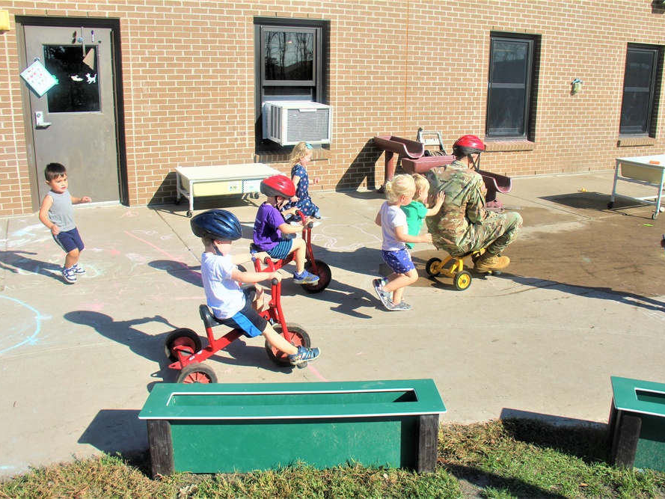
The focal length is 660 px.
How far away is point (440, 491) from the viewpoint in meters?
3.50

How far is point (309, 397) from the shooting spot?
3.77 m

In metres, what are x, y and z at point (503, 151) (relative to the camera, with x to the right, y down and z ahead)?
(3.22, -1.84, 12.37)

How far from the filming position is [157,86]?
937 centimetres

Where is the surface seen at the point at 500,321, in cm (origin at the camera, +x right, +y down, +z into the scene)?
(151, 64, 590)

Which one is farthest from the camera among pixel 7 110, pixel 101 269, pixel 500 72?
pixel 500 72

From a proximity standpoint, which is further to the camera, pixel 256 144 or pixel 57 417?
pixel 256 144

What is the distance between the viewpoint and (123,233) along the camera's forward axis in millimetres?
8297

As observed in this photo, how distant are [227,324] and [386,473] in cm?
149

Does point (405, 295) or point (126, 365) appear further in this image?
point (405, 295)

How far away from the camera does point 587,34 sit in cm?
1282

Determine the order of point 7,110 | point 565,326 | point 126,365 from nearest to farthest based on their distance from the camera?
point 126,365, point 565,326, point 7,110

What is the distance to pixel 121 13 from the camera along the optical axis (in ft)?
29.4

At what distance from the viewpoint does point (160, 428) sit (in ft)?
11.4

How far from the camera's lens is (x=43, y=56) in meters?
8.82

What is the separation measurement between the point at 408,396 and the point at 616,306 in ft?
11.2

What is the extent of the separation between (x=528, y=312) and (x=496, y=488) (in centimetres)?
280

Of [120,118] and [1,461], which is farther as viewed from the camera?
[120,118]

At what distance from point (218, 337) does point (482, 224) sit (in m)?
2.88

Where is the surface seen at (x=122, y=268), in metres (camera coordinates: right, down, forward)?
(-2.23, 0.21, 6.98)

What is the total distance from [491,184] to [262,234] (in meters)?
4.42

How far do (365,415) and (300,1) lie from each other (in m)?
8.11

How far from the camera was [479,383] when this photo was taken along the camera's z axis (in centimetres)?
475
